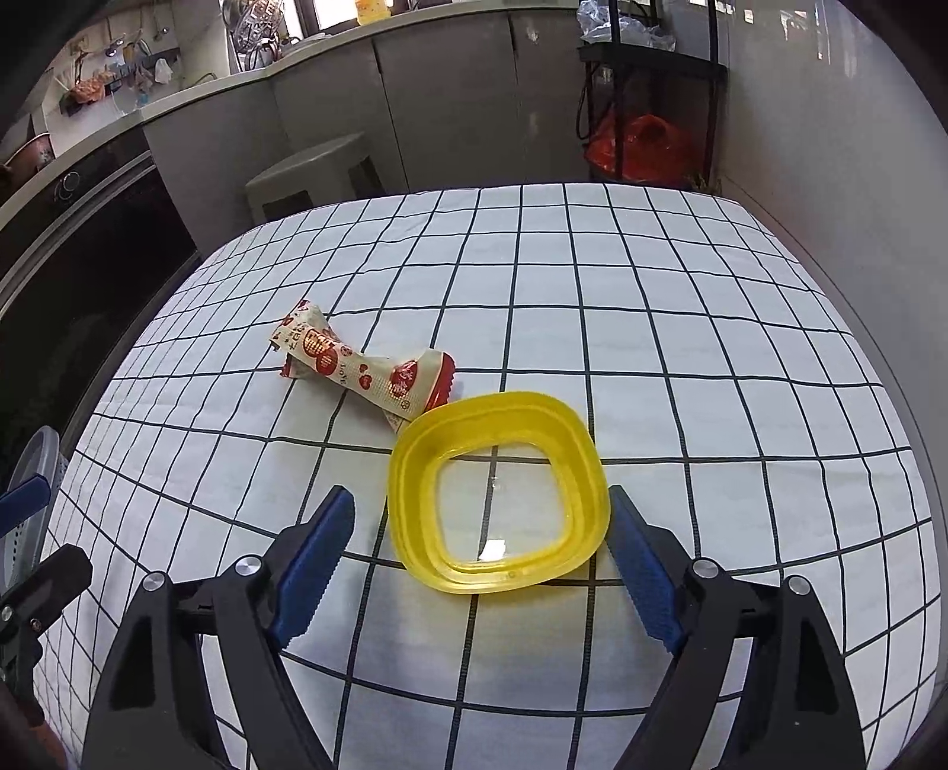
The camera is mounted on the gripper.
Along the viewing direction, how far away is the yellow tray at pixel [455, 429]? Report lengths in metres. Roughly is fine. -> 0.14 metres
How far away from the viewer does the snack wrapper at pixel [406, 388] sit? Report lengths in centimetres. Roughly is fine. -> 13 centimetres
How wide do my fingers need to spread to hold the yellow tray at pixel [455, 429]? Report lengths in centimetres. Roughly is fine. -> 8 centimetres
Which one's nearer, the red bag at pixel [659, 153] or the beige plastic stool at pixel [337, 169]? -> The red bag
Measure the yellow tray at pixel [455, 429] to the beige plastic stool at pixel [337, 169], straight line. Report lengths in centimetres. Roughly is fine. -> 78 centimetres
